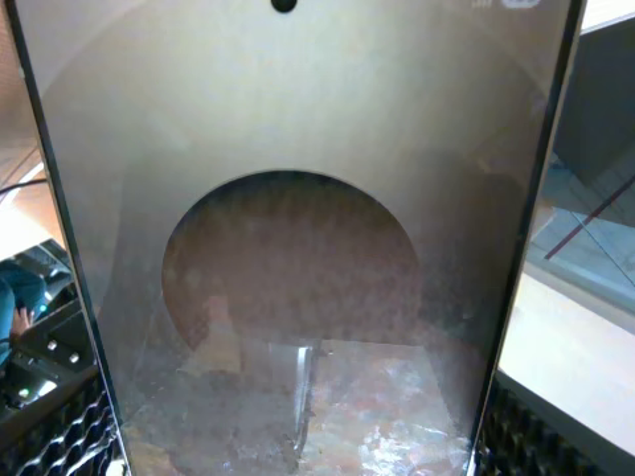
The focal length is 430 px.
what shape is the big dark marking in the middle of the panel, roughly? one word round
The point at (536, 253) or the point at (499, 442), which one's closer? point at (499, 442)
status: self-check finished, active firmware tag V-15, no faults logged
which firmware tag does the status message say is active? the active firmware tag is V-15.
please estimate depth for the point at (429, 389)
Use inches. Leave out the unit. 3.5
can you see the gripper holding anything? no, not that i can see
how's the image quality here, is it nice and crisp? not really, it looks a bit soft and hazy, with some blown-out bright spots.
What's the camera depth reading for the spot at pixel (294, 238) in inches? Leave out the unit. 3.0
So how far is the spot at pixel (294, 238) from the point at (536, 253) in inches? Leave out the unit. 122.8
